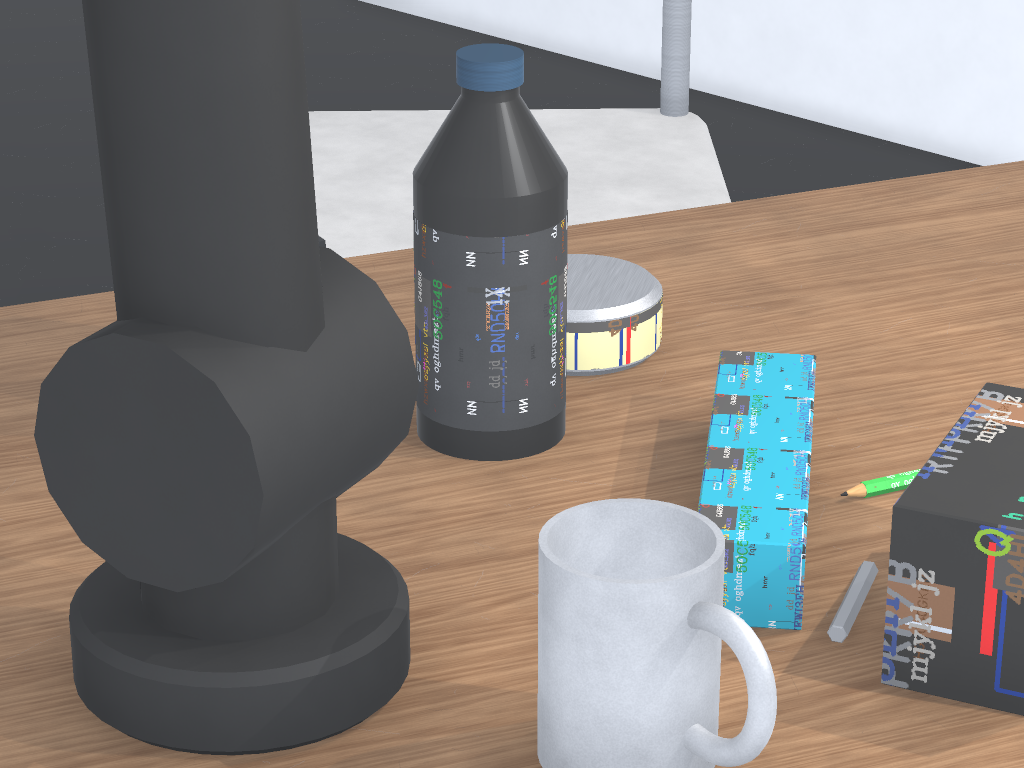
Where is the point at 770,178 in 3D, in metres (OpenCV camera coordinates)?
(0.376, -0.299, 3.757)

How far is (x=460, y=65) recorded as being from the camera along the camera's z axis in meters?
1.134

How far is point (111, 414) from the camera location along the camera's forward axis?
0.918 metres

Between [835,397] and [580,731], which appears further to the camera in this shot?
[835,397]

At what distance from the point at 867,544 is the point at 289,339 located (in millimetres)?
307

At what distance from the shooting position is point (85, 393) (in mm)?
920

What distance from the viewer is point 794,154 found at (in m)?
3.856

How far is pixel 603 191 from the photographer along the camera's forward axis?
232.9cm

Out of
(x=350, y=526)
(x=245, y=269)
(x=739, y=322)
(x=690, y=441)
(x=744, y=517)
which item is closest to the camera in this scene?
(x=245, y=269)

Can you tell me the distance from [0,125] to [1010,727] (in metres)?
3.211

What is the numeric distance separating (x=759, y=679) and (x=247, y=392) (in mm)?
203

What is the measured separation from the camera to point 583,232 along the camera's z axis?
1456 millimetres

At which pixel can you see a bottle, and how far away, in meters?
(490, 271), 1.144 meters

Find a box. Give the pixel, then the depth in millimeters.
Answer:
(761, 481), 1074 millimeters

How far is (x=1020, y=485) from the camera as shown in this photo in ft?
3.220

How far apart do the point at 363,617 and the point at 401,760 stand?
0.059 metres

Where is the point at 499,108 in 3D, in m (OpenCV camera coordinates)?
(-0.005, -0.121, 1.136)

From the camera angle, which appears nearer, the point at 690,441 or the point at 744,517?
the point at 744,517

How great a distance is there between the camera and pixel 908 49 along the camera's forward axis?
3.839 metres
